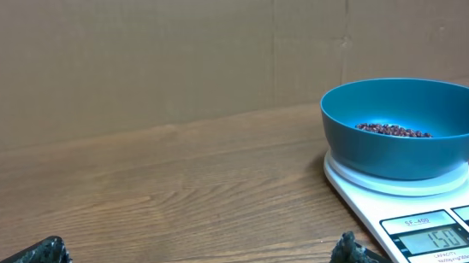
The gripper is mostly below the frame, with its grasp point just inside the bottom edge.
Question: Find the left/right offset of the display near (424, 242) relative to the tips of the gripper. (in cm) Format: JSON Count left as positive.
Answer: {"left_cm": -20.3}

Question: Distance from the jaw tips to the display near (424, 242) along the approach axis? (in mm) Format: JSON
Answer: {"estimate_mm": 121}

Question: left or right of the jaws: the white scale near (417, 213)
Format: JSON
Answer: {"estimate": "right"}

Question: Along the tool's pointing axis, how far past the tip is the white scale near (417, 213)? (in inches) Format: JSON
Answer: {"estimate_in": 6.0}

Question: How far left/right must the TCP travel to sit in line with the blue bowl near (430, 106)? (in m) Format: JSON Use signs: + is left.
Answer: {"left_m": -0.288}

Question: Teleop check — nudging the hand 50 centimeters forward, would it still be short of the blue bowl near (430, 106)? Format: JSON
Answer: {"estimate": false}

